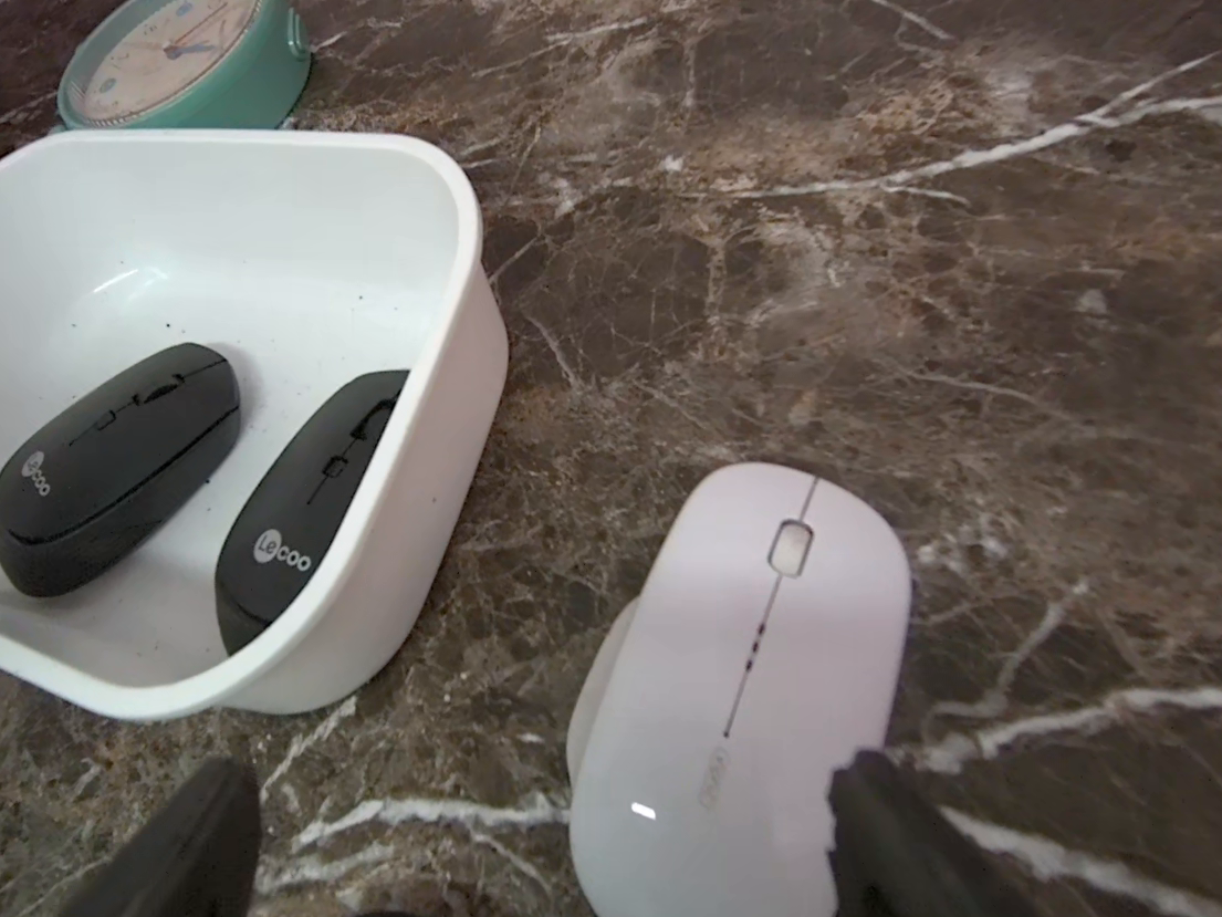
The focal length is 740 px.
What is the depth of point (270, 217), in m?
0.279
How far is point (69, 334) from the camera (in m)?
0.333
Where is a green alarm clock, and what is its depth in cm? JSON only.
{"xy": [197, 58], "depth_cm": 36.9}
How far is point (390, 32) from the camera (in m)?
0.392
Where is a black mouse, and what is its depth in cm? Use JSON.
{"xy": [115, 464], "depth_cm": 25.1}
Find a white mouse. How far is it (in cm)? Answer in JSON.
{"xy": [742, 680], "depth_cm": 16.0}
